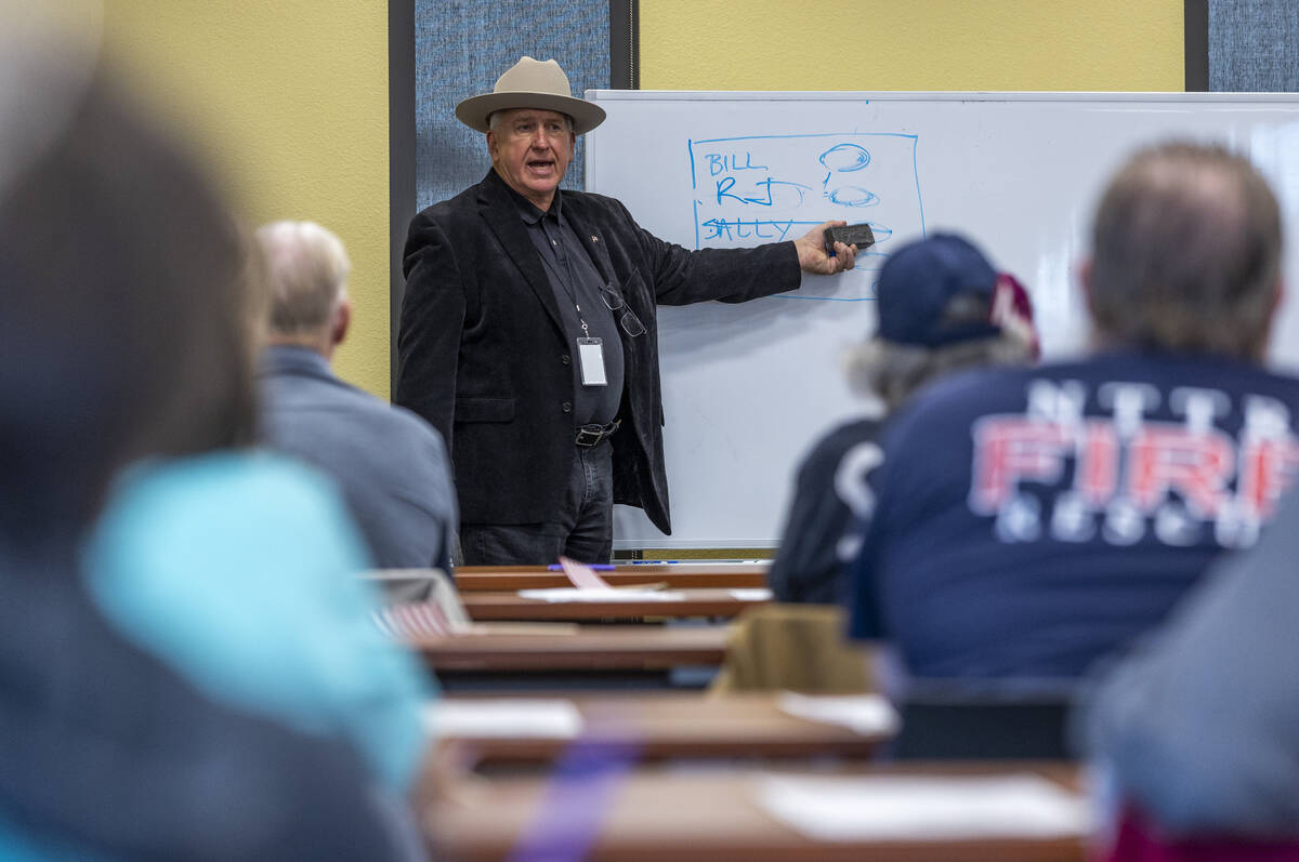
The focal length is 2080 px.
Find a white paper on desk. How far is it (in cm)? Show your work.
Location: (923, 806)
Edges: (760, 804), (1087, 811)
Apparent span = √((1087 − 760)² + (811 − 804)²) = 327 px
Actual span ≈ 30.2 cm
Depth = focal length × actual span / apparent span = 2080 × 30.2 / 327 = 192.1 cm
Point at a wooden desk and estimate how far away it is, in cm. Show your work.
Location: (681, 731)
Edges: (440, 734), (888, 731)
Apparent span = √((888 − 440)² + (734 − 731)²) = 448 px
Actual span ≈ 45.2 cm
Depth = focal length × actual span / apparent span = 2080 × 45.2 / 448 = 209.9 cm
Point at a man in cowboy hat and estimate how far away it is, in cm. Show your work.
Location: (553, 330)
Edges: (541, 559), (561, 69)
Apparent span = √((561 − 541)² + (559 − 69)²) = 490 px
Actual span ≈ 102.6 cm
Depth = focal length × actual span / apparent span = 2080 × 102.6 / 490 = 435.5 cm
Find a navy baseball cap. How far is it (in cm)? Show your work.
Location: (935, 292)
Edges: (879, 316), (994, 269)
Apparent span = √((994 − 879)² + (316 − 269)²) = 124 px
Actual span ≈ 16.0 cm
Depth = focal length × actual span / apparent span = 2080 × 16.0 / 124 = 268.4 cm
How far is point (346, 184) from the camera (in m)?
4.87
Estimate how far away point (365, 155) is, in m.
4.88
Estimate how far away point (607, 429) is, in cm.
440.3
